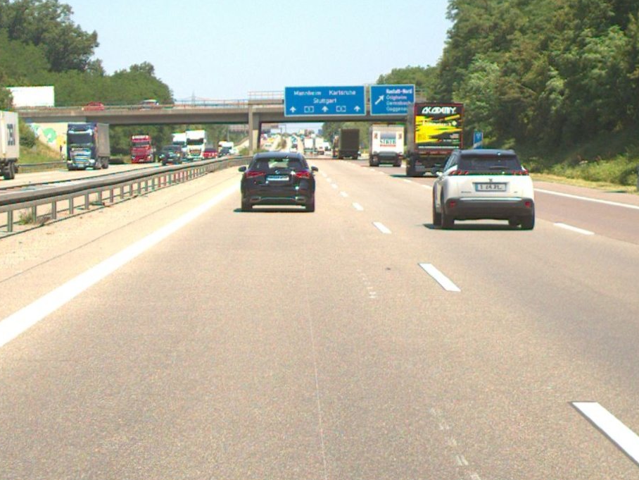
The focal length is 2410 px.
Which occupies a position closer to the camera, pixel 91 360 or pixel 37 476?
pixel 37 476

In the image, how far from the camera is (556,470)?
11444 mm

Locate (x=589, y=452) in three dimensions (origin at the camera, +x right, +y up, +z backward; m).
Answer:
(1.37, -1.07, -12.28)

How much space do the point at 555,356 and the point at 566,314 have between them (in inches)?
169

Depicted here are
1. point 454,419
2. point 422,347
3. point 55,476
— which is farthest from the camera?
point 422,347

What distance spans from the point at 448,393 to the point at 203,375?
184cm

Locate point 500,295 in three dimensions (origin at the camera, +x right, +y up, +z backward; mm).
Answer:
(1879, -575, -25098)

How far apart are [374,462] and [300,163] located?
43953mm

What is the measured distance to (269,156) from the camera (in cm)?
5541

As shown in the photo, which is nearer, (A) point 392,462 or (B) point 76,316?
(A) point 392,462

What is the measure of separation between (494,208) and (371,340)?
25.3 m

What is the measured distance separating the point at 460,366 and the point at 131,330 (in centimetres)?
379

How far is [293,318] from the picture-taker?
21468 millimetres

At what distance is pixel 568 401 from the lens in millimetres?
14747

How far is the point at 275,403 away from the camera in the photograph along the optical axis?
1445cm

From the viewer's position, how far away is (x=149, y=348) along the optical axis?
1809cm

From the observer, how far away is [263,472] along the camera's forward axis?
11.4 meters

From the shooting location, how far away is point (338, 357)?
57.6 ft

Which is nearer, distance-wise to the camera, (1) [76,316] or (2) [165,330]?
(2) [165,330]

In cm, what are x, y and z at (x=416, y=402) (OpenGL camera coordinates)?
(58, -97, -1452)

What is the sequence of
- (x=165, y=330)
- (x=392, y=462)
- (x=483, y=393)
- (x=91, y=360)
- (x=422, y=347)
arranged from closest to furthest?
(x=392, y=462) → (x=483, y=393) → (x=91, y=360) → (x=422, y=347) → (x=165, y=330)

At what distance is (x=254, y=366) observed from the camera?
55.0ft

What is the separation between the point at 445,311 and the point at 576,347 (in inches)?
166
